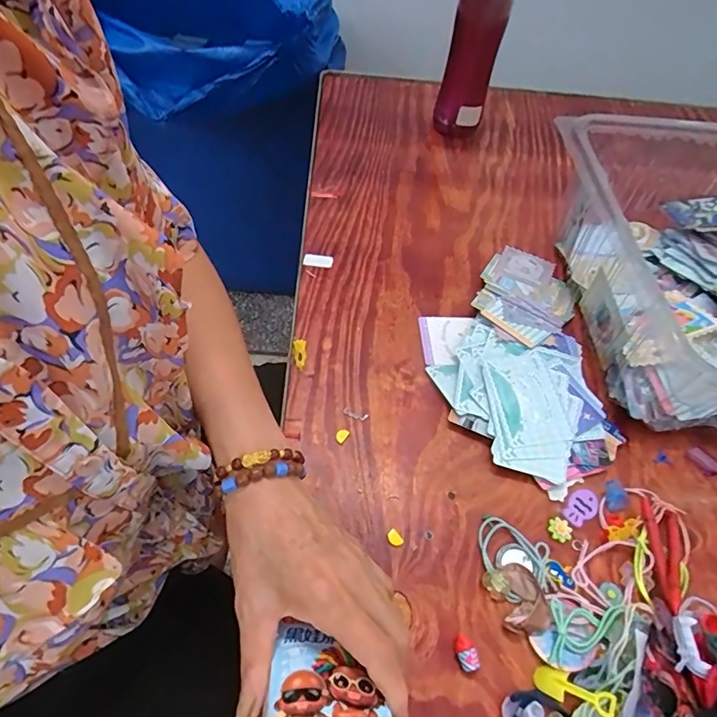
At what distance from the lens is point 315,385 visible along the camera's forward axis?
0.440 m

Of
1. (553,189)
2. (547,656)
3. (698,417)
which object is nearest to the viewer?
(547,656)

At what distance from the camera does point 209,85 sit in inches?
29.24

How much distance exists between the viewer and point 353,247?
54.8 cm

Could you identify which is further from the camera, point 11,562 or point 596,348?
point 596,348

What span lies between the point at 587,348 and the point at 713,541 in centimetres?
19.6

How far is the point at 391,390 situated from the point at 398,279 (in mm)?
145

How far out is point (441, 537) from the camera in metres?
0.369

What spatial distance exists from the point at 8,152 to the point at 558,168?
67.2cm

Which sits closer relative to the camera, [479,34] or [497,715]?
[497,715]

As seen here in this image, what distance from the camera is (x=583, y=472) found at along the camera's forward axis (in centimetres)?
40.2

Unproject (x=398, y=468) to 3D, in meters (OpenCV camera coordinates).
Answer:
(0.034, 0.093, 0.399)

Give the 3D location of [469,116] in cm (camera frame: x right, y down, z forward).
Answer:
(15.9, -34.4, 67.1)

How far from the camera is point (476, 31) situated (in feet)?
1.958

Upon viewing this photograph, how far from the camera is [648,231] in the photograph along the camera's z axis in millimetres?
555

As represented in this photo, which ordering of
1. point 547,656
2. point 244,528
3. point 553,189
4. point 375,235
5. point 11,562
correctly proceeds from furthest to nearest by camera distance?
point 553,189 → point 375,235 → point 547,656 → point 244,528 → point 11,562

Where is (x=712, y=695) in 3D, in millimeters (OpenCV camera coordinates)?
(223, 212, 296)

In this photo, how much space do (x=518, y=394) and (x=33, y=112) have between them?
15.22 inches

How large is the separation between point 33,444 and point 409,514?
0.865 ft

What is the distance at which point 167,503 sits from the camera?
378 mm

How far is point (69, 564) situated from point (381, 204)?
502 mm

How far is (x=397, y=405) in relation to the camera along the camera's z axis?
0.433 meters

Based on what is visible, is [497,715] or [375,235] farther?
[375,235]
